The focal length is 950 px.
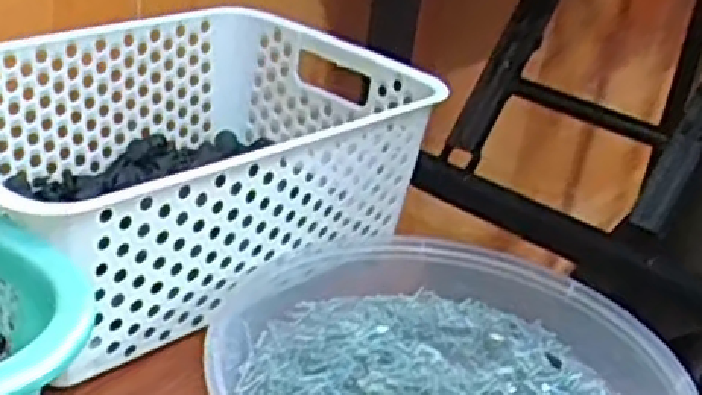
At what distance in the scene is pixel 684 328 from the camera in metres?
0.69

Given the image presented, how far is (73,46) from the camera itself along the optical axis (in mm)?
606

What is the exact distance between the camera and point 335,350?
49.1 cm

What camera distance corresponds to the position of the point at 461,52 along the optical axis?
3.791ft

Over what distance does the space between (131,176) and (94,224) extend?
19.6 cm

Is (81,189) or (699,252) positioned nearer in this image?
(81,189)

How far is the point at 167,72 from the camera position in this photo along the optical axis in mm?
668

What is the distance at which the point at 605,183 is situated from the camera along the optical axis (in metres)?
1.41

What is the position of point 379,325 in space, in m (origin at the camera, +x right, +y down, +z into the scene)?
(0.015, 0.071, 0.521)

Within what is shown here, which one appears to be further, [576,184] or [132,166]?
[576,184]

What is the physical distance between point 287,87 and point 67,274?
33.6cm

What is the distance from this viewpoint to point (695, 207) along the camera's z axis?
0.78 meters

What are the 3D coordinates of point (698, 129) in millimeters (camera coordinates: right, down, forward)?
(242, -47, 682)

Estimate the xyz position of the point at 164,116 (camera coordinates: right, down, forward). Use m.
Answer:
(-0.134, -0.059, 0.679)

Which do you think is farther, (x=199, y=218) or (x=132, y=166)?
(x=132, y=166)

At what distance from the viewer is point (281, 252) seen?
0.53 m

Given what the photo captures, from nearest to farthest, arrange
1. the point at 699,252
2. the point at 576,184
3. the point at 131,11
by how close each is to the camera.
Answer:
1. the point at 131,11
2. the point at 699,252
3. the point at 576,184

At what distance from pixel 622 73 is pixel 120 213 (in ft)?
3.97

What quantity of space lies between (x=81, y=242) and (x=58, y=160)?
0.22m

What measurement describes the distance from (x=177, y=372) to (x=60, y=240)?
11.7 centimetres

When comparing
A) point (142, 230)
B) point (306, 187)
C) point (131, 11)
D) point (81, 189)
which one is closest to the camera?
point (142, 230)

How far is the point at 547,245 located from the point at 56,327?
0.49m

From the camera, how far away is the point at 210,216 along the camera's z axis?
47.3 cm
